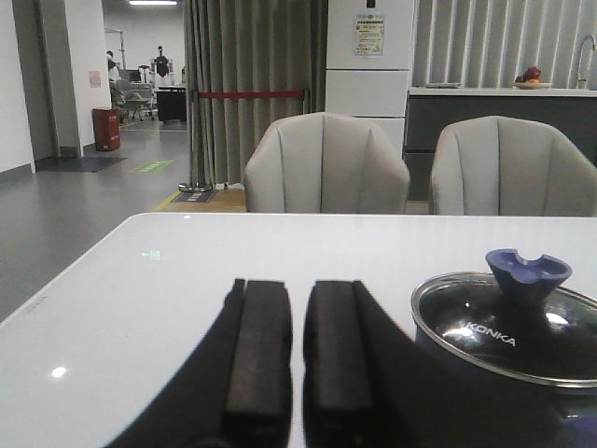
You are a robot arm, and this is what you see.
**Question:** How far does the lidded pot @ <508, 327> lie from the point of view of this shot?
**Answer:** 339 millimeters

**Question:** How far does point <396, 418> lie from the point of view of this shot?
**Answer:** 74 millimeters

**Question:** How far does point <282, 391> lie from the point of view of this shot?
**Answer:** 82 millimeters

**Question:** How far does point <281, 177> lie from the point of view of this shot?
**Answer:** 1376 millimeters

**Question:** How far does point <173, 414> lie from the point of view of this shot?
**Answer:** 73 millimeters

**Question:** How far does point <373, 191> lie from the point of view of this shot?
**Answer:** 1361 millimeters

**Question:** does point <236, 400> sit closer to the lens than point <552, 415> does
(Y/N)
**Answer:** Y

